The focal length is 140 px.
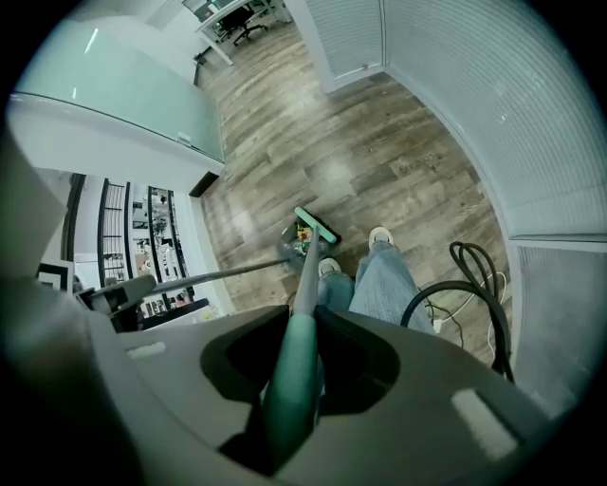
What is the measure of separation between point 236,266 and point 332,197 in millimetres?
731

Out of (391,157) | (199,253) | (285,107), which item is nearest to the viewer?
(391,157)

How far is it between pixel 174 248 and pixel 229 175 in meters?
0.67

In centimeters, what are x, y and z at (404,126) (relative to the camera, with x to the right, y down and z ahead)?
(51.8, -58.0, 53.7)

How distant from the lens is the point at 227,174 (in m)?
0.93

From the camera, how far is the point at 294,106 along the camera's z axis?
74.3 cm

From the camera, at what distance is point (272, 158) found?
0.79 m

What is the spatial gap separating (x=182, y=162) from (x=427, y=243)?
1.43 metres

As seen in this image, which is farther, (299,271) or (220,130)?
(220,130)

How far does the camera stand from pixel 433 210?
51.5 cm

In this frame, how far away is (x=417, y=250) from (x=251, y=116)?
1375mm

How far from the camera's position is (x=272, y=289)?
0.80m

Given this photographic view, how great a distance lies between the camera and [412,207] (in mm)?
551

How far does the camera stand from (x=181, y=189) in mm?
875

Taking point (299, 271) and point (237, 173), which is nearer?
point (299, 271)

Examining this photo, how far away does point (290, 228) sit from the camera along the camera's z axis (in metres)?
0.72

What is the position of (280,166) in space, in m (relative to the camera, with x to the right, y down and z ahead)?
(-0.138, -0.419, 0.774)
